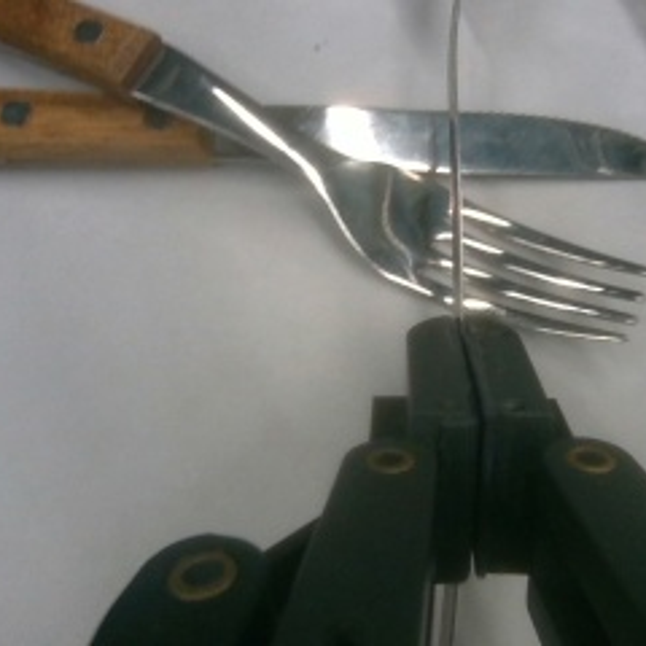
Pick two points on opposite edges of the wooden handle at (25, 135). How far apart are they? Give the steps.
Actual size: about 1.4 cm
Opposite edges: (25, 92), (25, 162)
Size in pixels = 162 - 92 = 70 px
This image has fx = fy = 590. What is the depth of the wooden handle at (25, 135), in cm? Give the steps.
Depth = focal length * actual size / size in pixels = 590 * 1.4 / 70 = 11.8 cm
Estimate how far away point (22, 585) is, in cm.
10.3
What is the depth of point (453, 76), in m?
0.134
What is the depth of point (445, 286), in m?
0.122
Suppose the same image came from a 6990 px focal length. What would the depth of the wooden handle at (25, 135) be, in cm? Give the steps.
Depth = focal length * actual size / size in pixels = 6990 * 1.4 / 70 = 139.8 cm
